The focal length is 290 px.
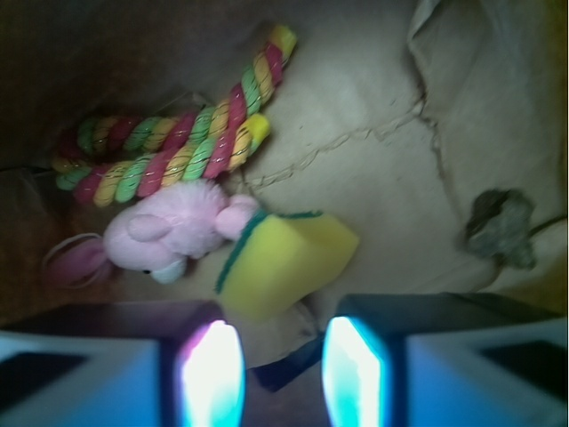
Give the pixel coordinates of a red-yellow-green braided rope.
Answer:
(182, 143)

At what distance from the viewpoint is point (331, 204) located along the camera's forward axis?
17.7 centimetres

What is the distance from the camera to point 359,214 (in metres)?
0.177

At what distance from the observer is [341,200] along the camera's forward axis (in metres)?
0.177

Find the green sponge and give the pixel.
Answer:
(285, 258)

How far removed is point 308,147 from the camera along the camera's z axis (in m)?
0.175

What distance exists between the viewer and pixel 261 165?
0.582 ft

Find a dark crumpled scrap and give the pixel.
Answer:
[500,228]

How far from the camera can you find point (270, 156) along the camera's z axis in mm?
176

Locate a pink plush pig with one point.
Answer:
[173,229]

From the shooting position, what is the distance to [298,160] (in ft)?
0.579

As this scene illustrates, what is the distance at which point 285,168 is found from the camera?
17.7 centimetres
